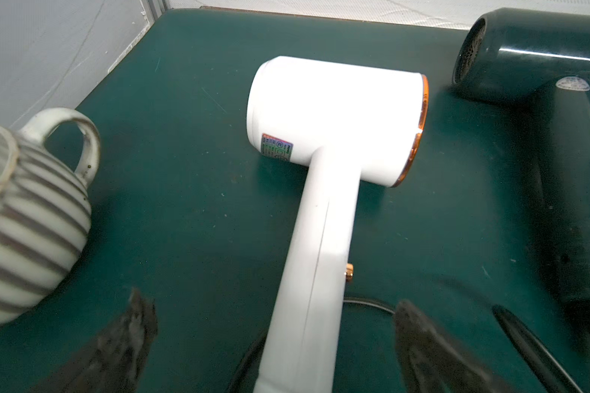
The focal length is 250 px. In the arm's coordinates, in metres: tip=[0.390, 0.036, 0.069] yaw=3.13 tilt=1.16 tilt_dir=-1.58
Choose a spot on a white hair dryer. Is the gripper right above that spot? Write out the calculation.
White hair dryer: pixel (332, 111)
Where the gripper would land: (272, 325)
Offset right in the picture ≈ 0.039 m
Offset up in the picture ≈ 0.103 m
Picture right, in the arm's axes = (cos(yaw), sin(yaw)) = (cos(3.13), sin(3.13)) = (-1.000, 0.012)
Picture up, in the arm's axes = (-sin(yaw), cos(yaw)) = (-0.012, -1.000)
Move = offset right × picture right + offset up × picture up = 0.039 × (-1.000, 0.012) + 0.103 × (-0.012, -1.000) = (-0.040, -0.103) m
Target = tip + move = (0.390, 0.036) + (-0.040, -0.103) = (0.350, -0.067) m
Length of the move = √((-0.040)² + (-0.103)²) = 0.110 m
Lined up (within 0.02 m)? 0.110 ≥ 0.02, so no
